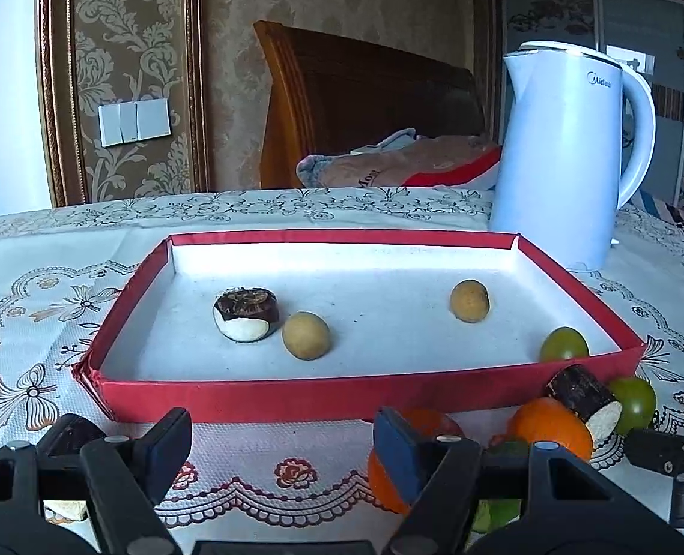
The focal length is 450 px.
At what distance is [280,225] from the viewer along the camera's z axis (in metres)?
0.492

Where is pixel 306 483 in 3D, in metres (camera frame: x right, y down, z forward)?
(-0.014, 0.091, 0.184)

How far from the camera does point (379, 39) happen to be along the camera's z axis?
5.571 ft

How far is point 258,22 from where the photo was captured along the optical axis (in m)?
1.132

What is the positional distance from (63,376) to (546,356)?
0.292 m

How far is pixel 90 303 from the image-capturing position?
1.026 ft

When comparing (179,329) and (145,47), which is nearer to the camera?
(179,329)

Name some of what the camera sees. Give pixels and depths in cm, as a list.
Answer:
- box (366, 390): 20.6 cm
- green tomato (562, 345): 24.3 cm
- pale-blue kettle (564, 156): 41.0 cm

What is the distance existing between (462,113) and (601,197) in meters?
2.072

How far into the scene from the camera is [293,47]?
1196 mm

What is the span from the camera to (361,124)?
148.2 cm

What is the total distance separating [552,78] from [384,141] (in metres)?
1.225

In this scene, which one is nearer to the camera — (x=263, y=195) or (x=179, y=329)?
(x=179, y=329)

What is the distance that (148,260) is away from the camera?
31.0 centimetres

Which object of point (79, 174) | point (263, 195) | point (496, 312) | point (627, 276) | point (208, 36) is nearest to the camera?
point (496, 312)

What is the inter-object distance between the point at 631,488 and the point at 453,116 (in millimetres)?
2254

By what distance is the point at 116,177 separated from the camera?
34.43 inches

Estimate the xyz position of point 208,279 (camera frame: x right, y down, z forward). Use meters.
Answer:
(-0.109, 0.001, 0.358)
